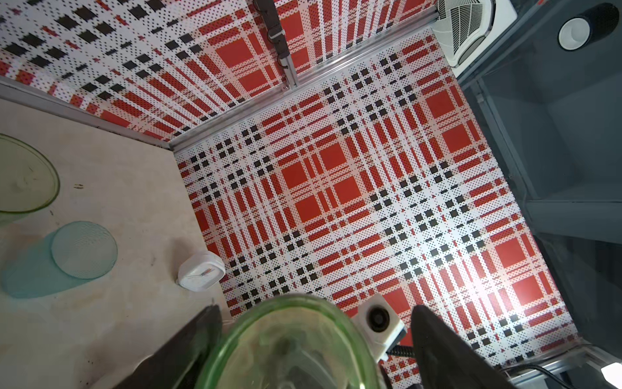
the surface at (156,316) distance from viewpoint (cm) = 46.3
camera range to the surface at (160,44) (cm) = 45.5
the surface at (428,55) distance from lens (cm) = 70.6
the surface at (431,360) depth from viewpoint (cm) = 7.9
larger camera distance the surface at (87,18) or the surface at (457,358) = surface at (87,18)
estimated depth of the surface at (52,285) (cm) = 28.1
